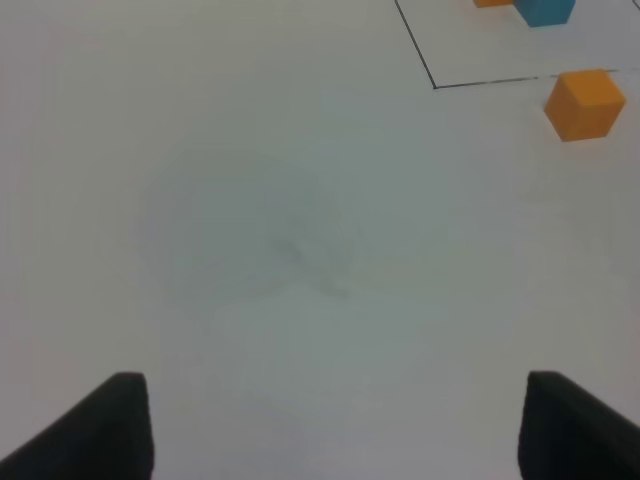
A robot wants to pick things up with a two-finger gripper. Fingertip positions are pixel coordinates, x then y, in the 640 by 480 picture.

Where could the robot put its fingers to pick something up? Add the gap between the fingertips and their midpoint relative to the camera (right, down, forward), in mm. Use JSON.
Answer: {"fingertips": [[540, 115], [622, 115]], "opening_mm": 81, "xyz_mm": [252, -98, 477]}

